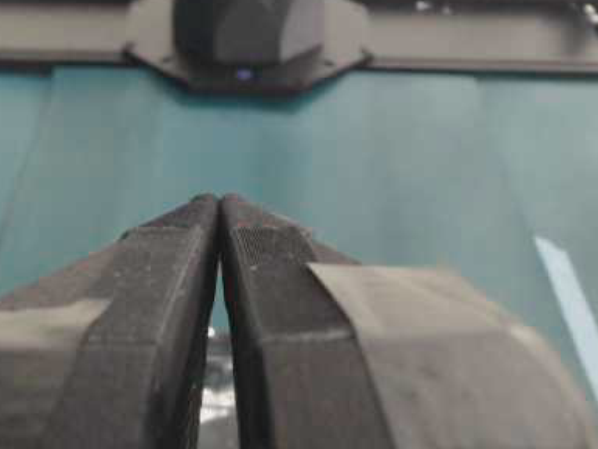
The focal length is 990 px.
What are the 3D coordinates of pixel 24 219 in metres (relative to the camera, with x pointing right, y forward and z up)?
(-0.155, 0.551, 0.002)

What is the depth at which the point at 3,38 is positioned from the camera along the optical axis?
74.0 cm

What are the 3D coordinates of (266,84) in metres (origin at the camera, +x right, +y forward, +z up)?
(-0.022, 0.674, 0.096)

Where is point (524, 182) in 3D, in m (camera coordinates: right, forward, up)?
(0.138, 0.613, 0.026)

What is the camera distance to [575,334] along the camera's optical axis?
0.497 m

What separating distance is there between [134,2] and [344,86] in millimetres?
220

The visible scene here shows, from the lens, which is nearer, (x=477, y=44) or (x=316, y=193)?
(x=316, y=193)

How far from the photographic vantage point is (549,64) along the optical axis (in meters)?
0.737

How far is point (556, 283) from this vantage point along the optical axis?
531 mm

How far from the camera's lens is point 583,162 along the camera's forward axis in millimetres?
637

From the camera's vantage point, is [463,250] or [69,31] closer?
[463,250]

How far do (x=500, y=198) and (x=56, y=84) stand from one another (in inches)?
12.40

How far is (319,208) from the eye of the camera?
577mm

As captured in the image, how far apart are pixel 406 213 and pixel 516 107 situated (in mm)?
163

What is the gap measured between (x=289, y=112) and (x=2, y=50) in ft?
0.729

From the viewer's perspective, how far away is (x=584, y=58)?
2.499 feet

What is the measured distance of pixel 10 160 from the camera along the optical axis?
0.604 metres

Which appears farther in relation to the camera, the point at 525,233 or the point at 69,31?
the point at 69,31

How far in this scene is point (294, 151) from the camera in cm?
62.9

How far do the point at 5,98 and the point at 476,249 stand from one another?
33.6 centimetres

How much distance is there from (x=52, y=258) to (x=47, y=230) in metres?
0.026
